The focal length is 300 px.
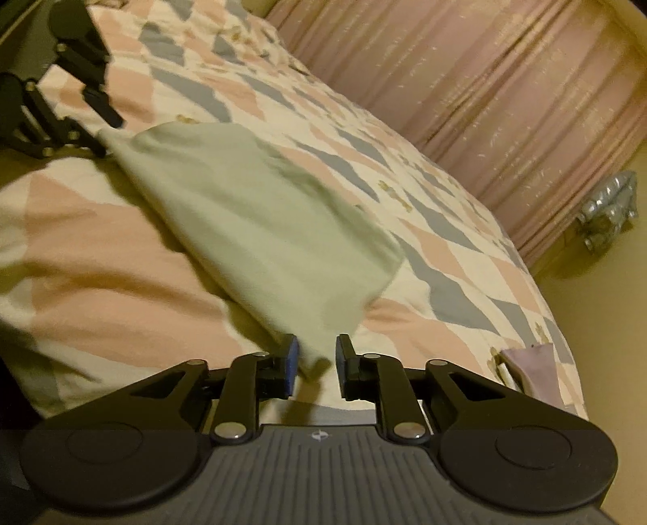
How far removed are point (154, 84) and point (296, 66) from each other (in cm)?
105.2

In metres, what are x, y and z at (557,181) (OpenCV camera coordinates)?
(1.592, -0.654, 1.541)

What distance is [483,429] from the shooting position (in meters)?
0.053

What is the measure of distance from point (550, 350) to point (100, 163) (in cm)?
59.4

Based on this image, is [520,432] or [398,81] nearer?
[520,432]

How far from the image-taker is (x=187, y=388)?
71mm

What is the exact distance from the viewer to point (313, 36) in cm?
156.1

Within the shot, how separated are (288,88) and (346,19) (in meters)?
1.407

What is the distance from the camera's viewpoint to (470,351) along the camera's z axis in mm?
316

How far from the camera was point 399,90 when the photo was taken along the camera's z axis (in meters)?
1.627

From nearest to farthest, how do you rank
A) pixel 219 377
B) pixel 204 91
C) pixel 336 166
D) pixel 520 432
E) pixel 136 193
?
pixel 520 432, pixel 219 377, pixel 136 193, pixel 204 91, pixel 336 166

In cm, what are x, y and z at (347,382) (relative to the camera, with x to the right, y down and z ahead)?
(0.8, 3.4, 9.5)

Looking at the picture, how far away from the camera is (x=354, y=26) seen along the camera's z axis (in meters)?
1.468

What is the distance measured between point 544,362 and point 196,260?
0.468m

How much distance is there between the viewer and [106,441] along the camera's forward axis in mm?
45

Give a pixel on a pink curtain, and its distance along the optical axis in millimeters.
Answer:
(505, 82), 1376 millimeters

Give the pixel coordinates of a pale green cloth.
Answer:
(259, 217)

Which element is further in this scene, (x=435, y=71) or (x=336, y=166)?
(x=435, y=71)

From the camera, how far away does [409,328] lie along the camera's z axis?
0.267 meters

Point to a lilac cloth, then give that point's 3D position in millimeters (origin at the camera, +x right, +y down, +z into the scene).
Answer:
(529, 364), at (291, 121, 346)
